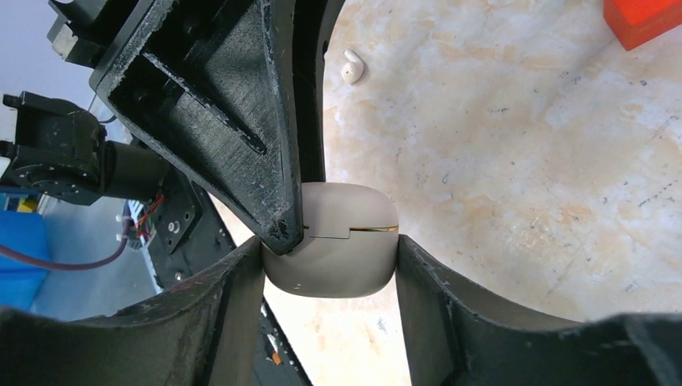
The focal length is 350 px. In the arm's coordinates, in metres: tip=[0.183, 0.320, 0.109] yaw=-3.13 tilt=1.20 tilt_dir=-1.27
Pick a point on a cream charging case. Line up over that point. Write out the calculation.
Cream charging case: at (339, 265)
Going straight down, the gripper lands at: (331, 243)
Offset right in the image ≈ 0.015 m
Offset up in the image ≈ -0.010 m
Image right, in the arm's axes = (cos(yaw), sin(yaw)) = (cos(-3.13), sin(-3.13)) = (-1.000, -0.012)
Image up, in the arm's axes = (-sin(yaw), cos(yaw)) = (0.012, -1.000)
Move = offset right × image right + offset up × image up = 0.015 × (-1.000, -0.012) + (-0.010) × (0.012, -1.000) = (-0.015, 0.010) m
Goal = tip + move = (0.183, 0.320) + (-0.015, 0.010) = (0.168, 0.330) m
Distance to move = √((-0.015)² + 0.010²) = 0.018 m
Lined up already (within 0.02 m)? 0.018 < 0.02, so yes
